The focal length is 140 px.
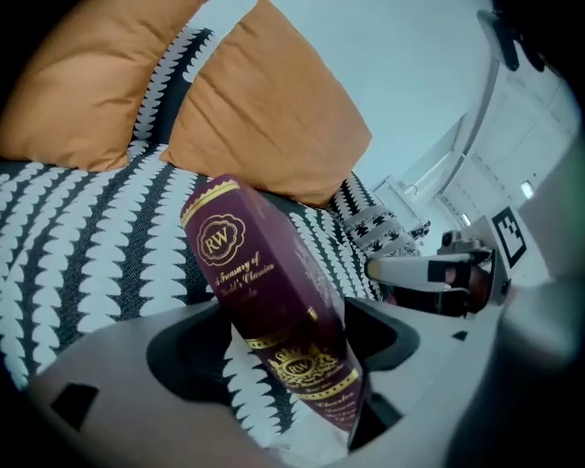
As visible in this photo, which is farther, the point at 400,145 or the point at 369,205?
the point at 400,145

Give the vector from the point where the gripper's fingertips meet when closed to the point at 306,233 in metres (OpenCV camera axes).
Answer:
(0.032, -0.052, 0.223)

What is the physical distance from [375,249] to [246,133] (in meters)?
0.476

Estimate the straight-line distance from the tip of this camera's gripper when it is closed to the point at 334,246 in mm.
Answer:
294

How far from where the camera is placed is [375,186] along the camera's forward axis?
109.4cm

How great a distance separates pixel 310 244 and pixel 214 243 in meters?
0.264

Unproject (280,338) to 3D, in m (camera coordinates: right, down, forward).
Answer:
(-0.005, 0.055, 0.061)

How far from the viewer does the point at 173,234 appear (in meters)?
0.139

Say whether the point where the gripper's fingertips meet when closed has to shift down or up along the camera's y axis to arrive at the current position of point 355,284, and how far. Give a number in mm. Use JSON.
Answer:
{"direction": "down", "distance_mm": 87}

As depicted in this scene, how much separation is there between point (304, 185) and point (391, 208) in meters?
1.080

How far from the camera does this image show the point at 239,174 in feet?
0.892

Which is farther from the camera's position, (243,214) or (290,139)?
(290,139)

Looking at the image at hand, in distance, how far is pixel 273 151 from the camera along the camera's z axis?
0.262m

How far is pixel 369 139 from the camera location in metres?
0.426

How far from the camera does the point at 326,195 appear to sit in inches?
17.62

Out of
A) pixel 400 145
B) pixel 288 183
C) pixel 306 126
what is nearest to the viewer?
pixel 306 126

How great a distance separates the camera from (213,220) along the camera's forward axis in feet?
0.214

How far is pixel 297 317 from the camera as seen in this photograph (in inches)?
2.37

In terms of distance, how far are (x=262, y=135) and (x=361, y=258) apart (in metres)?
0.450

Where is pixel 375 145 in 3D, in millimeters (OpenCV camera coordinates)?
(503, -517, 661)

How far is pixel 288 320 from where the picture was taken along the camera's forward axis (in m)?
0.061

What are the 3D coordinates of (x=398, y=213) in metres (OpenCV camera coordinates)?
(0.927, -0.166, 0.993)

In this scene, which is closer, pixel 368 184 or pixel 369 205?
pixel 369 205

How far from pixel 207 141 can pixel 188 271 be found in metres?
0.225

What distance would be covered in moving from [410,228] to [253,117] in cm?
130.0

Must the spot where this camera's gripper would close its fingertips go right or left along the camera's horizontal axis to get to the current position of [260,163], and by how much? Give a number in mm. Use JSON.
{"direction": "left", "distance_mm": 70}

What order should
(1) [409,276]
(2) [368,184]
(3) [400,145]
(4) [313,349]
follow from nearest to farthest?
(4) [313,349] < (1) [409,276] < (3) [400,145] < (2) [368,184]
